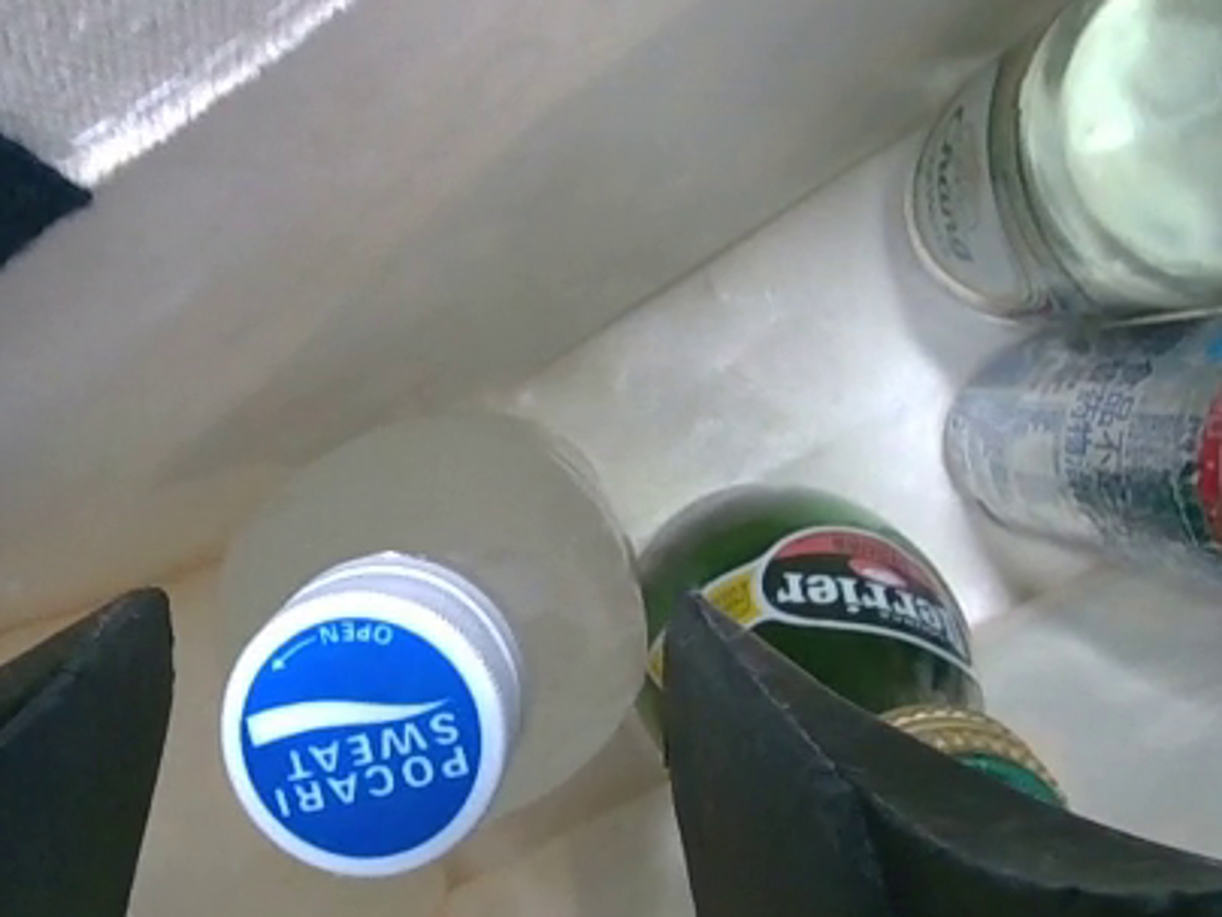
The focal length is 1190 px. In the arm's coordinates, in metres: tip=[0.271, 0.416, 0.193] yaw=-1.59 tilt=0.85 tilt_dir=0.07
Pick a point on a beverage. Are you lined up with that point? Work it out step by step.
Beverage: pixel (1187, 152)
Spot straight below the gripper: (410, 619)
Gap right in the image ≈ 0.115 m
Gap up in the image ≈ 0.067 m
Image right, in the arm's axes = (cos(yaw), sin(yaw)) = (cos(-1.59), sin(-1.59)) = (-0.019, -1.000)
Image up, in the arm's axes = (-sin(yaw), cos(yaw)) = (1.000, -0.019)
Move = gap right × image right + gap up × image up = 0.115 × (-0.019, -1.000) + 0.067 × (1.000, -0.019) = (0.065, -0.116) m
Goal = tip + move = (0.271, 0.416) + (0.065, -0.116) = (0.336, 0.300) m
Length of the move = √(0.065² + (-0.116)²) = 0.133 m
Lined up (within 0.02 m)? 0.133 ≥ 0.02, so no
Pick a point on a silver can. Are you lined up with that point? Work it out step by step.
Silver can: pixel (1220, 446)
Spot straight below the gripper: (410, 619)
Gap right in the image ≈ 0.119 m
Gap up in the image ≈ 0.021 m
Image right, in the arm's axes = (cos(yaw), sin(yaw)) = (cos(-1.59), sin(-1.59)) = (-0.019, -1.000)
Image up, in the arm's axes = (-sin(yaw), cos(yaw)) = (1.000, -0.019)
Move = gap right × image right + gap up × image up = 0.119 × (-0.019, -1.000) + 0.021 × (1.000, -0.019) = (0.019, -0.119) m
Goal = tip + move = (0.271, 0.416) + (0.019, -0.119) = (0.290, 0.297) m
Length of the move = √(0.019² + (-0.119)²) = 0.121 m
Lined up (within 0.02 m)? 0.121 ≥ 0.02, so no
